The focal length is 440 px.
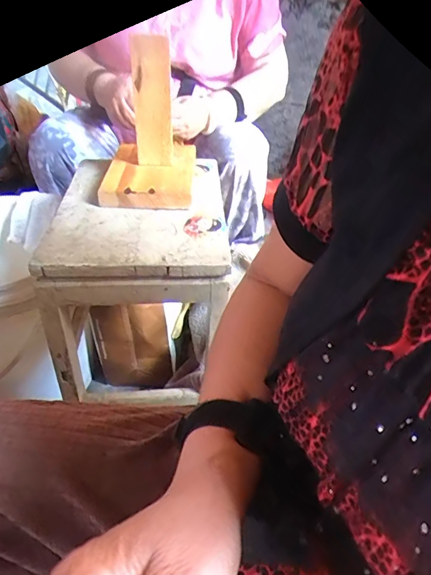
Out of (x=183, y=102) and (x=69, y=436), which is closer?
(x=69, y=436)

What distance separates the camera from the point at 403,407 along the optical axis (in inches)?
7.23

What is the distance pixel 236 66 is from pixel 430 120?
928 mm

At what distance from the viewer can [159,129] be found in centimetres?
72.0

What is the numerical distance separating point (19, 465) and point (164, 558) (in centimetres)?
19.3

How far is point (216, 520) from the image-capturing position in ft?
0.650

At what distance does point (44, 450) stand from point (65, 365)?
0.328 metres

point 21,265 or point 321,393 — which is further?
point 21,265

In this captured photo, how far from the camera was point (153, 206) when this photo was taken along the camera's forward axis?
0.677 metres

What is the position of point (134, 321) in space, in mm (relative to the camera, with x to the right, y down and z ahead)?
(-152, 63, 838)

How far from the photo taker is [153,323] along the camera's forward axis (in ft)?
2.839

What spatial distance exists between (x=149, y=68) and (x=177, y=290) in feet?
1.164

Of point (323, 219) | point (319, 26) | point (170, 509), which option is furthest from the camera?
point (319, 26)

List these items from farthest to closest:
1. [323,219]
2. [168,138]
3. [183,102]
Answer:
[183,102] → [168,138] → [323,219]

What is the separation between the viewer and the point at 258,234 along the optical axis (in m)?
1.039

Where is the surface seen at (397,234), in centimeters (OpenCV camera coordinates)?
(7.9, -2.3, 19.2)

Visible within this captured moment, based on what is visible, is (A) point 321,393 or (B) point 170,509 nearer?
(B) point 170,509

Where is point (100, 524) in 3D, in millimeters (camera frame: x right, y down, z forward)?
(-86, 176, 331)

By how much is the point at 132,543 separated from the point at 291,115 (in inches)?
74.13

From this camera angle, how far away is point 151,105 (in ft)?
2.273

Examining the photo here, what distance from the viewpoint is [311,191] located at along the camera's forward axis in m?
0.286

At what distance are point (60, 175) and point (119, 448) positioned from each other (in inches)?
29.27

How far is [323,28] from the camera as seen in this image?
166.7cm
